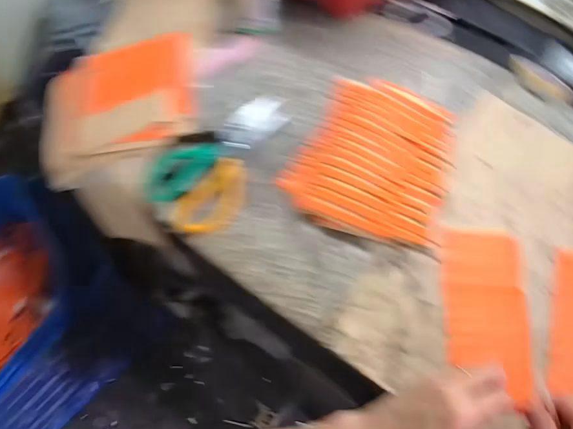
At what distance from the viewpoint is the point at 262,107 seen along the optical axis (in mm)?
525

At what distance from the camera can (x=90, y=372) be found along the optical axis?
0.944 meters

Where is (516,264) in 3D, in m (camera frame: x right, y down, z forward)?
(0.253, 0.052, 0.381)

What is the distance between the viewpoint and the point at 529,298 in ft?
1.175

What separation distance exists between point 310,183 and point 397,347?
203 millimetres

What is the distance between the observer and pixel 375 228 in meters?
0.415

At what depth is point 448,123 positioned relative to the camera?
46.9cm

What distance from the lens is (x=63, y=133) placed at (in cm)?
54.8

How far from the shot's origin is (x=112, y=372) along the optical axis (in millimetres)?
993

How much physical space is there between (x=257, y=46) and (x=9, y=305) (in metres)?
0.867

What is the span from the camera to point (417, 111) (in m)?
0.476

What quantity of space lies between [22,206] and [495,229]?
1.058m

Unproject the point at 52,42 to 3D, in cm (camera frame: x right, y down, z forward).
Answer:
(-45.8, -34.7, 63.7)

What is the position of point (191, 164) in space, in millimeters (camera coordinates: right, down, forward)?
(-119, -64, 487)

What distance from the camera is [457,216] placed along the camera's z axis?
0.415 m
